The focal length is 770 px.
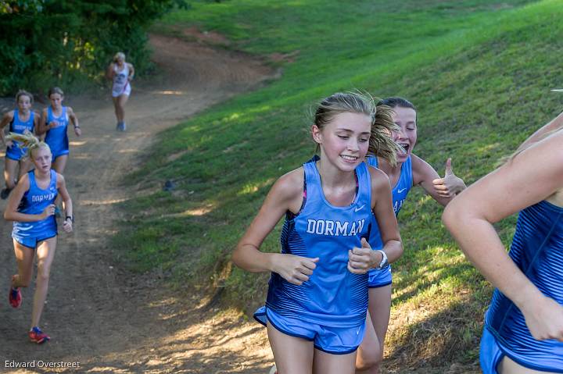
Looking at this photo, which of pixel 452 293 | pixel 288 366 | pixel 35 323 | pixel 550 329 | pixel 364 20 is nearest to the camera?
pixel 550 329

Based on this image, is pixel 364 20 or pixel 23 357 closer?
pixel 23 357

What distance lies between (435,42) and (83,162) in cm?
1147

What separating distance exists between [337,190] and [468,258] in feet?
5.24

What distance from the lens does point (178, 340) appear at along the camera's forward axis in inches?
303

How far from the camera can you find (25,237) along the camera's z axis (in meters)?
7.51

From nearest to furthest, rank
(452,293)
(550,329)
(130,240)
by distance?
1. (550,329)
2. (452,293)
3. (130,240)

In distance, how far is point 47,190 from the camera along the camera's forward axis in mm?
7617

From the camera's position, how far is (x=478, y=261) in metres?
2.35

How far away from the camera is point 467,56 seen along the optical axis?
14680mm

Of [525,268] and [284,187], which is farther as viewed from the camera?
[284,187]

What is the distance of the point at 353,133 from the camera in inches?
155

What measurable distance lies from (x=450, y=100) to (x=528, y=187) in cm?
1050

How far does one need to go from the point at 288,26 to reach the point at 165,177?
23499 millimetres

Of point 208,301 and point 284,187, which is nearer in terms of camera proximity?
point 284,187

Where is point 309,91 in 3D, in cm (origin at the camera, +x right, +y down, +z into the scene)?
(70, -242, 1952)

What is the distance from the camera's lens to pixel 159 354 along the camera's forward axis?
7.19 m

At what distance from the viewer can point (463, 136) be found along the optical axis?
33.7 ft

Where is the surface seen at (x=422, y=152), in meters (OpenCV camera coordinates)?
(1.88, -0.46, 10.27)

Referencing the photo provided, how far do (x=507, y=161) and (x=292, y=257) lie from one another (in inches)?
59.6

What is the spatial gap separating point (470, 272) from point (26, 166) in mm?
7760

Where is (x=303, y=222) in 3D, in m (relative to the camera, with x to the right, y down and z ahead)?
(0.11, 0.18, 3.86)

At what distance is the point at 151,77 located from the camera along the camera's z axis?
91.8 feet
